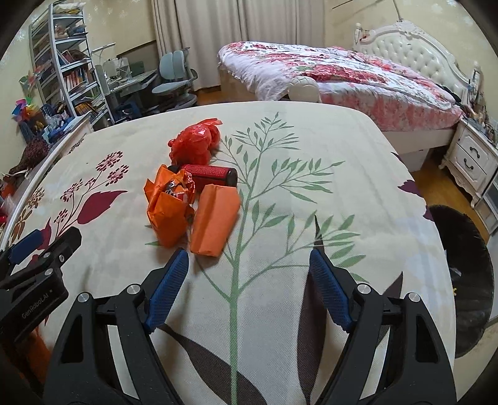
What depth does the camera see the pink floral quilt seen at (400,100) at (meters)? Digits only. 0.562
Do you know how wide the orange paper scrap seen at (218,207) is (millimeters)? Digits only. 29
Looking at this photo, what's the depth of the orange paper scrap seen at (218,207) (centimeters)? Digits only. 13.7
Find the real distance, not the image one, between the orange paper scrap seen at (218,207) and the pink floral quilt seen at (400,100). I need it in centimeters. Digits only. 92.4
